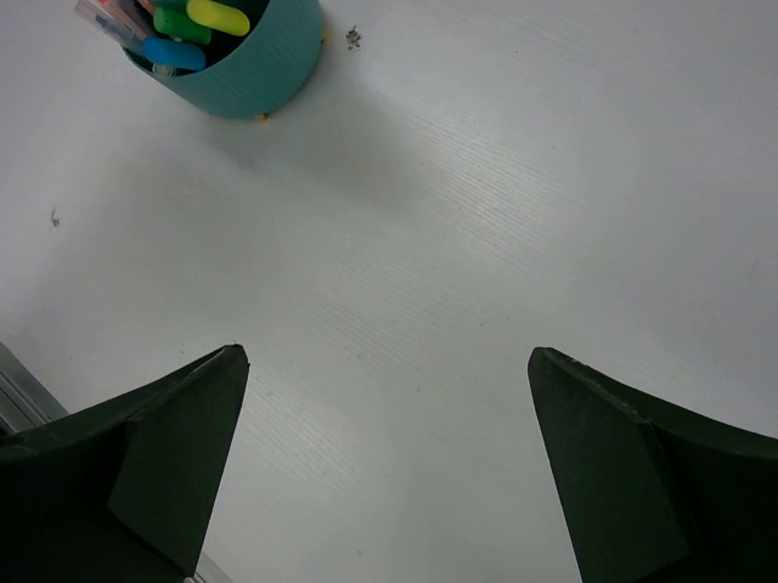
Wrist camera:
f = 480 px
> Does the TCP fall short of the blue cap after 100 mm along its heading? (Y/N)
Y.
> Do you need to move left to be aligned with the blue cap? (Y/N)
Y.
